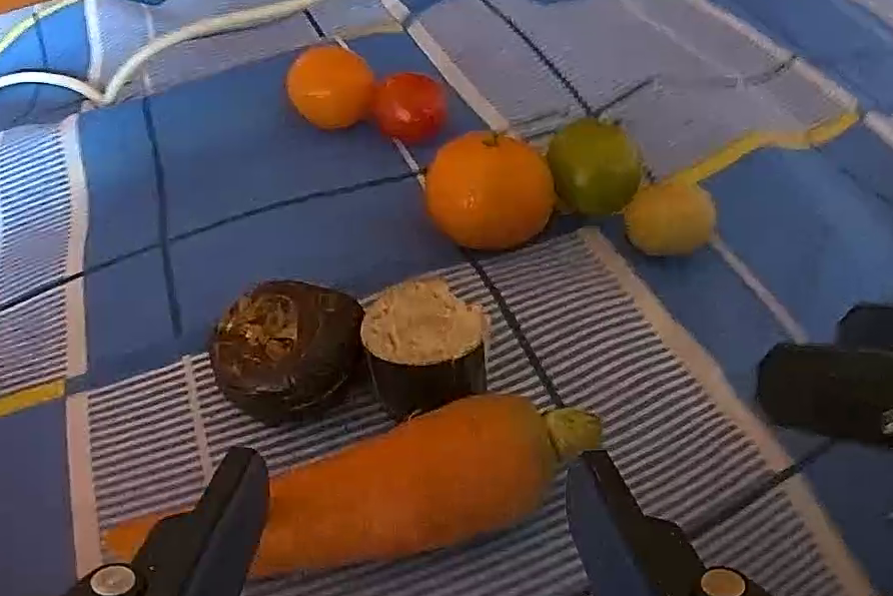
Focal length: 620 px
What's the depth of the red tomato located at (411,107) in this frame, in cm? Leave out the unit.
22.4
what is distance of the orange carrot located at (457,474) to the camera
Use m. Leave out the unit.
0.120
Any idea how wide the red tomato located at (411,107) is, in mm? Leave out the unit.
28
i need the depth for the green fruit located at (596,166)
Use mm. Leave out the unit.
187
